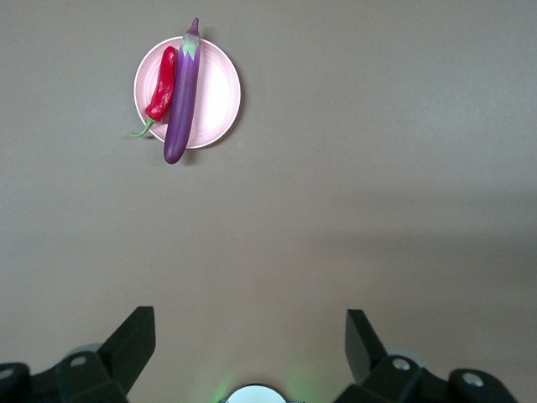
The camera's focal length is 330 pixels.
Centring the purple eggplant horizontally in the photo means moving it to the right.
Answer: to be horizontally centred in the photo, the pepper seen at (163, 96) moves right.
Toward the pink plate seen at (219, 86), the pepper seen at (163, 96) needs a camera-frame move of 10 centimetres to the right, 3 centimetres up and 3 centimetres forward.
